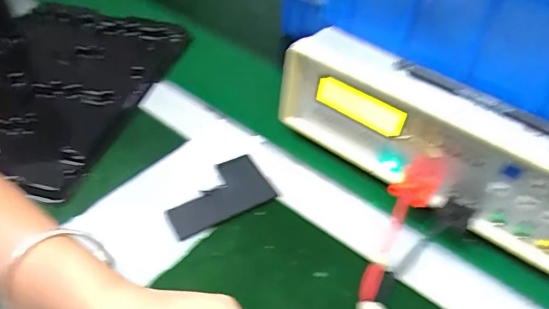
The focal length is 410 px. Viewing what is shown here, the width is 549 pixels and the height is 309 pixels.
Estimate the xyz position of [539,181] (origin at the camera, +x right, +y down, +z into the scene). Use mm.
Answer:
(190, 19, 293)

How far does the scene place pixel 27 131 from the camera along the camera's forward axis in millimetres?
396

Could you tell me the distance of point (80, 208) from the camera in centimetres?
34.2

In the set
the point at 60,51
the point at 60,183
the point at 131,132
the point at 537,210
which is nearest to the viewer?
the point at 537,210

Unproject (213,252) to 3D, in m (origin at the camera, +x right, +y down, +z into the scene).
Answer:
(-0.048, 0.079, 0.327)

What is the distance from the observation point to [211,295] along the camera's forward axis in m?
0.238

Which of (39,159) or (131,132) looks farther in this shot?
(131,132)

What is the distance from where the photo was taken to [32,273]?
0.800 feet

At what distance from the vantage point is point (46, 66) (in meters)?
0.483

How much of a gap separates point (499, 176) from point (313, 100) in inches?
7.03

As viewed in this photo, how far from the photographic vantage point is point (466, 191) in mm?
341

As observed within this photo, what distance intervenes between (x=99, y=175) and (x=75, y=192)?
0.089 ft

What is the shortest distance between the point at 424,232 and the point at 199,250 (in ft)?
0.595

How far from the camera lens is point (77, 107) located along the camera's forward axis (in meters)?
0.442

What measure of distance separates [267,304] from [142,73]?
0.311m

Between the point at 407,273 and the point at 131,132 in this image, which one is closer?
the point at 407,273

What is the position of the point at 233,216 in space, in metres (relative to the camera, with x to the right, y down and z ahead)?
(-0.035, 0.053, 0.354)

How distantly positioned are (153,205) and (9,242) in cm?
18.7

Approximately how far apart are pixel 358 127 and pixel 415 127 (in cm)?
5.9

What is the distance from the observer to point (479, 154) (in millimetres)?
319

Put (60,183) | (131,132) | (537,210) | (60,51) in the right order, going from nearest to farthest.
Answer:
(537,210), (60,183), (131,132), (60,51)

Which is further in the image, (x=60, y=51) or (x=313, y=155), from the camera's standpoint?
(x=60, y=51)

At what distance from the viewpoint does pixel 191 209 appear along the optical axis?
0.358 metres
